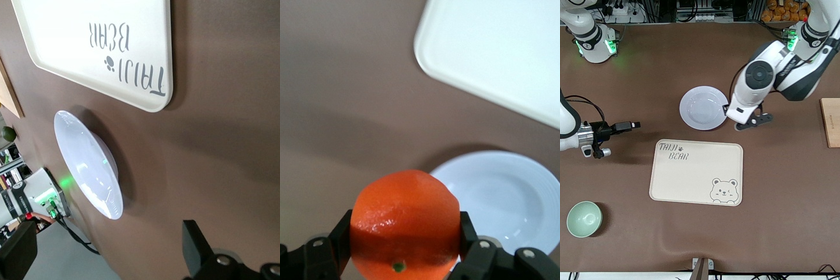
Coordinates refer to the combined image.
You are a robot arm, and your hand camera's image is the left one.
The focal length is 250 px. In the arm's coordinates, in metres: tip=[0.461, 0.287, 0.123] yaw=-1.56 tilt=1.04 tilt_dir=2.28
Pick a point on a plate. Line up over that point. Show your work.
Plate: at (89, 165)
Spot straight below the gripper: (221, 145)
Offset right in the image ≈ -0.242 m
Offset up in the image ≈ -0.222 m
Image right, in the arm's axes = (cos(yaw), sin(yaw)) = (cos(-1.56), sin(-1.56)) = (0.011, -1.000)
Image up, in the arm's axes = (-sin(yaw), cos(yaw)) = (1.000, 0.011)
Move = offset right * image right + offset up * image up = -0.242 * (0.011, -1.000) + (-0.222) * (1.000, 0.011) = (-0.225, 0.240) m
Target = tip + move = (0.461, 0.287) + (-0.225, 0.240) = (0.236, 0.527) m
Length of the move = sqrt((-0.225)^2 + 0.240^2) = 0.329 m
Lined up already (within 0.02 m)? 0.329 >= 0.02, so no
